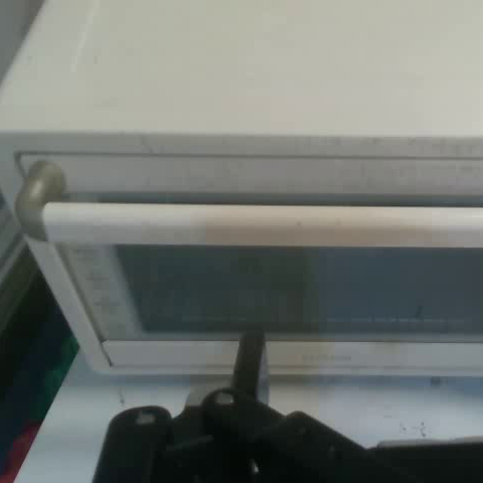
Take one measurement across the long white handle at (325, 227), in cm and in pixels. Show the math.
Physical span ≈ 2.2 cm
Opposite edges: (325, 206), (325, 245)
Span in pixels = 245 − 206 = 39 px
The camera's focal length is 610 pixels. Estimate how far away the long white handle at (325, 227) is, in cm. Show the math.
Distance from the camera = focal length × physical span / span in pixels = 610 × 2.2 / 39 = 34.4 cm
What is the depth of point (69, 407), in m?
0.577
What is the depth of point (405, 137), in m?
0.355
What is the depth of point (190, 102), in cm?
37.2
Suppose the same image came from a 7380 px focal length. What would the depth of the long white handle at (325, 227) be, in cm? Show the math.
Distance from the camera = focal length × physical span / span in pixels = 7380 × 2.2 / 39 = 416.3 cm
